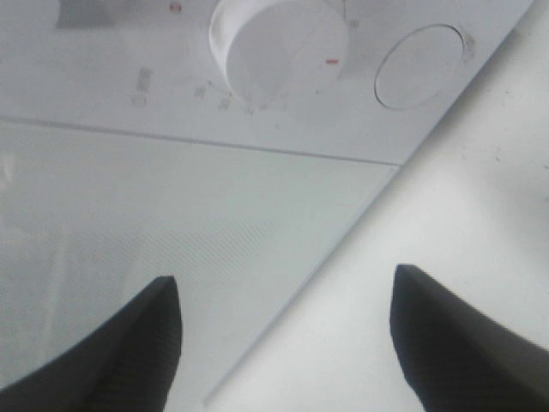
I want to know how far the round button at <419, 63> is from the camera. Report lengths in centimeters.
14.8cm
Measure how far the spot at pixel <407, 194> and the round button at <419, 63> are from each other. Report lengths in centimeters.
8.9cm
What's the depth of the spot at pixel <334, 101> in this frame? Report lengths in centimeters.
15.0cm
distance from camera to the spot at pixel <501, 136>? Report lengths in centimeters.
18.2cm
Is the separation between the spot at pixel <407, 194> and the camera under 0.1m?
No
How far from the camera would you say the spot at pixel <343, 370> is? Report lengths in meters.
0.246m
